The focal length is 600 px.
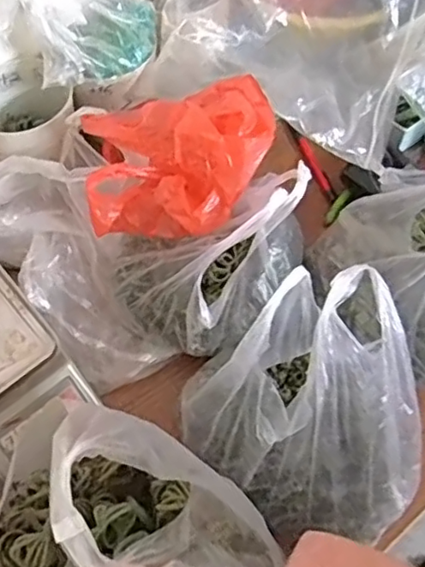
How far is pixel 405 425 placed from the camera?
1.636 feet

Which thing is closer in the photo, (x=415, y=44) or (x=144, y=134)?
(x=144, y=134)

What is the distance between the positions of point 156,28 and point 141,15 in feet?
0.072

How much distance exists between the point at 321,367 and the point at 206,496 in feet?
0.429

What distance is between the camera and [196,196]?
527mm

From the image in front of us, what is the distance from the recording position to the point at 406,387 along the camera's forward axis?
495 millimetres

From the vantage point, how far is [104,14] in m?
0.610

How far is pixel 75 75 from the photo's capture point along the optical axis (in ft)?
2.022

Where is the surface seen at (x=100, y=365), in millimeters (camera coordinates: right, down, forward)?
(-109, 79, 586)

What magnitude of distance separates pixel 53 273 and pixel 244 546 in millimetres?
311

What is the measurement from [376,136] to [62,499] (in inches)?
20.01

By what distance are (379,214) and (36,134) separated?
1.160ft

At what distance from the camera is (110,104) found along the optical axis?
0.664 metres

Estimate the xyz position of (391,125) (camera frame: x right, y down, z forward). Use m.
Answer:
(0.192, -0.172, 0.665)

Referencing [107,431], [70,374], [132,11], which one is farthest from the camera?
[132,11]

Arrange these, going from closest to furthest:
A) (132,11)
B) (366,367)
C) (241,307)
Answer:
(366,367)
(241,307)
(132,11)

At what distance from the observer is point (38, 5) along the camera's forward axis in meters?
0.565

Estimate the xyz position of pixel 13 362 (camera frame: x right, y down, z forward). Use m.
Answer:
(-0.155, 0.062, 0.465)

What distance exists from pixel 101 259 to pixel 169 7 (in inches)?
11.07

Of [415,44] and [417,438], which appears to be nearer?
[417,438]

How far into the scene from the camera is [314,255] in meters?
0.590

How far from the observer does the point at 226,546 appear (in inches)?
15.06

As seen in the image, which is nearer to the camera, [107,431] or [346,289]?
[107,431]
